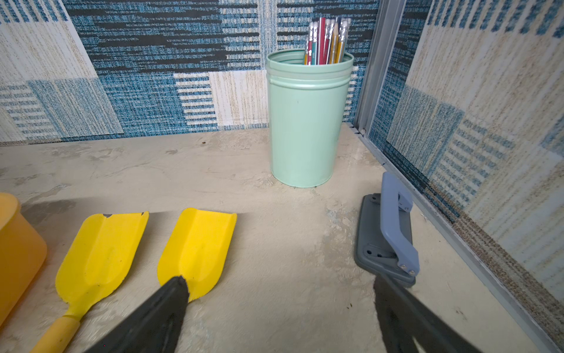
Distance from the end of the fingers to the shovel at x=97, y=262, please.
I estimate 233 millimetres.
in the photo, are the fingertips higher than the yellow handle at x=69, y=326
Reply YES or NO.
YES.
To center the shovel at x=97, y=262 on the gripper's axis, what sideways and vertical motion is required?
The gripper should go 197 millimetres left and 87 millimetres down.
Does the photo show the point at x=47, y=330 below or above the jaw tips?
In the photo, the point at x=47, y=330 is below the jaw tips.
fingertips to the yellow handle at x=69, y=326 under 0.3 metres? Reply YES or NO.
YES.
